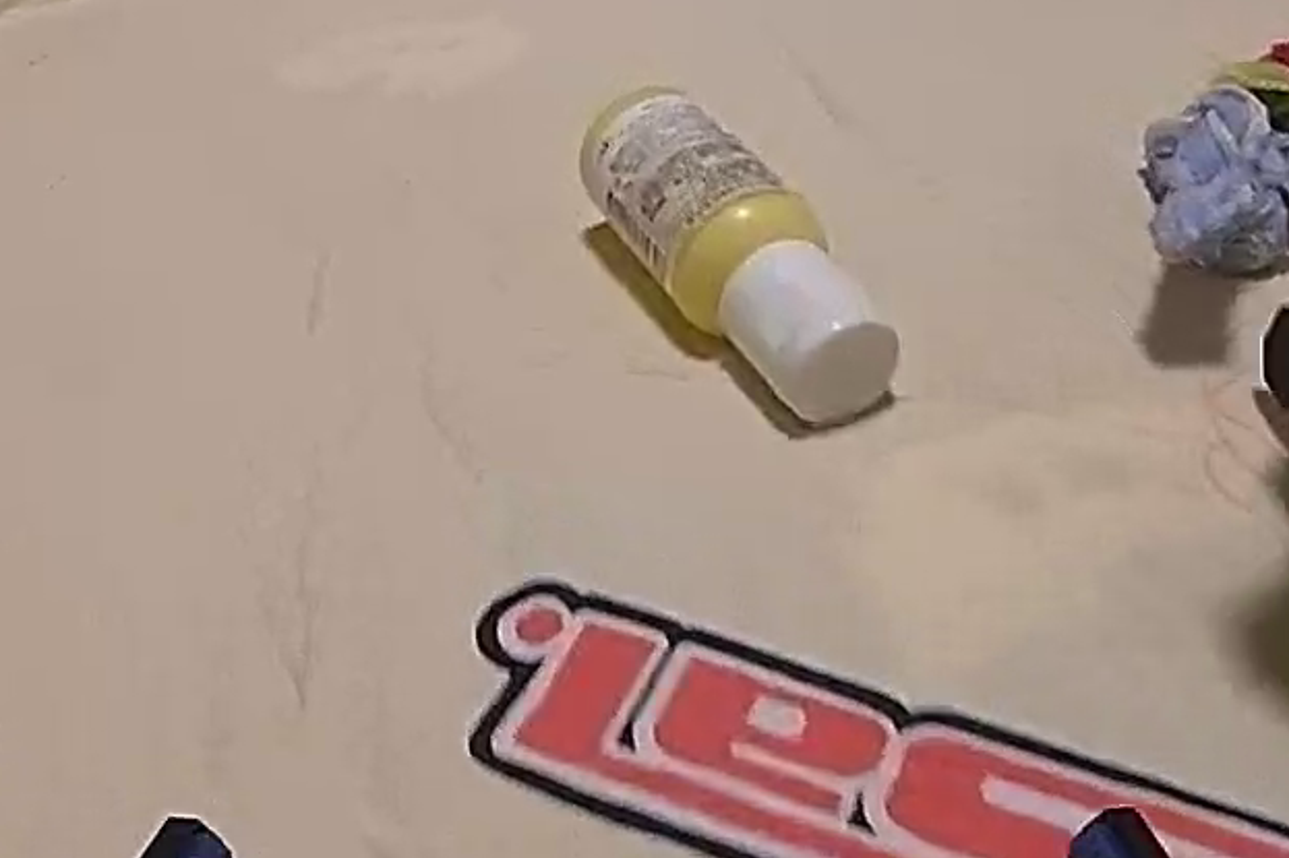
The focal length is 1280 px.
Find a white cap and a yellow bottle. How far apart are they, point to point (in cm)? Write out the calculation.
White cap: at (799, 309), depth ≈ 21.2 cm
Yellow bottle: at (683, 189), depth ≈ 23.4 cm
Difference in the image plane ≈ 3.2 cm
Depth difference = 23.4 − 21.2 = 2.2 cm
Total distance = √(difference in the image plane² + depth difference²) = √(3.2² + 2.2²) = 3.9 cm
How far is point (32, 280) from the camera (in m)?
0.286
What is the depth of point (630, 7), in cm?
35.5
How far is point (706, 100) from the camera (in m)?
0.307
